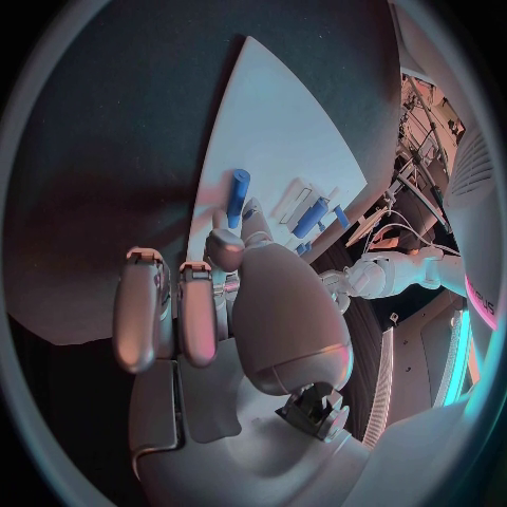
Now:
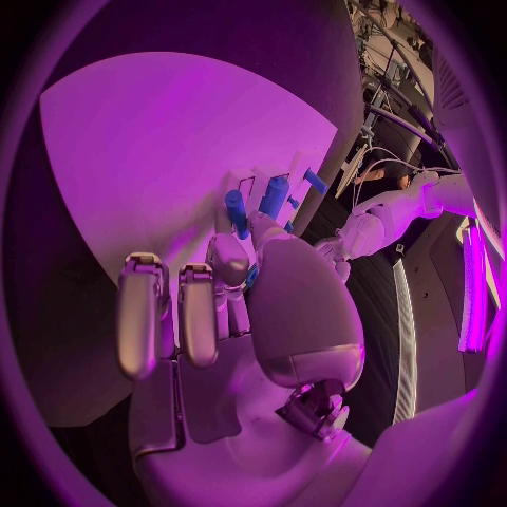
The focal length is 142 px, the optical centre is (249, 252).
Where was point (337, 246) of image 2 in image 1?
[343, 280]
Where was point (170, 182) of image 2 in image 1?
[270, 161]
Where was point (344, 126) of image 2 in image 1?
[373, 183]
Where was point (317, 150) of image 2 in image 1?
[348, 193]
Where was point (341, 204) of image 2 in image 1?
[349, 254]
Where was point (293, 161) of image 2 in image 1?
[331, 193]
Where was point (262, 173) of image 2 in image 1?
[315, 190]
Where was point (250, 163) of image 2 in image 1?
[310, 179]
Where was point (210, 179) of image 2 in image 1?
[287, 175]
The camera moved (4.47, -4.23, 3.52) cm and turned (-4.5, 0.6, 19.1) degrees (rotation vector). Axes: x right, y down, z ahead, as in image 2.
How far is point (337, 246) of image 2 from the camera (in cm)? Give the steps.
Match in image 1: (343, 280)
Lens distortion: too large to triangulate
Estimated depth: about 33.5 cm
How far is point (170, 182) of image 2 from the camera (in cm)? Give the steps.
Match in image 1: (270, 161)
Lens distortion: too large to triangulate
Estimated depth: about 7.9 cm
